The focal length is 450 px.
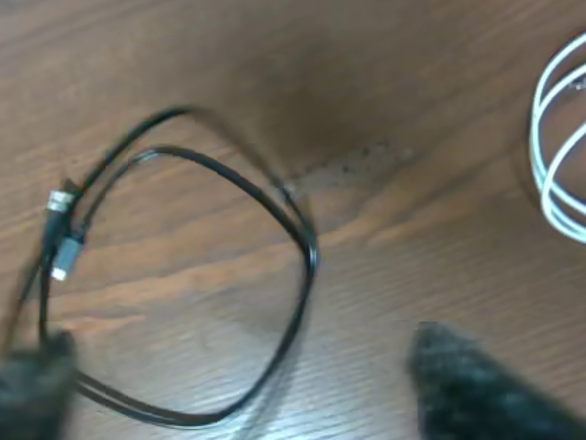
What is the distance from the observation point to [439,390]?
9.1 centimetres

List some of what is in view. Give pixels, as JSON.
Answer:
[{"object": "black cable", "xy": [312, 261]}]

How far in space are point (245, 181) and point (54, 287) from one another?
0.451 ft

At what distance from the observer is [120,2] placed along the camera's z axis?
11.42 inches

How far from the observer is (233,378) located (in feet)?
0.85

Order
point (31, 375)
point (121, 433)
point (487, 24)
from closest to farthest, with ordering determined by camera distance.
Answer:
point (31, 375) → point (121, 433) → point (487, 24)

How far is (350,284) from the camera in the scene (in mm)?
262

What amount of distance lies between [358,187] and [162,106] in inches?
5.21

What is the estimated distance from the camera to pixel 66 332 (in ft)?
0.87

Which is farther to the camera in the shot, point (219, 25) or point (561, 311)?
point (219, 25)

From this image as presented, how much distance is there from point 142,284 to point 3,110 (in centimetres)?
15.7

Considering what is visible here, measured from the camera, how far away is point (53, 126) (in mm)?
281

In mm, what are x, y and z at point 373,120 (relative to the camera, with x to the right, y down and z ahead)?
(46, -59, 272)

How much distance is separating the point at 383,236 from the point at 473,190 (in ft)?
0.18

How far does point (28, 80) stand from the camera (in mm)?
286

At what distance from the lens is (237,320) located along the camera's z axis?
0.26 m

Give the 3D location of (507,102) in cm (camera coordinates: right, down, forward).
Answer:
(12.0, -6.7, 27.1)
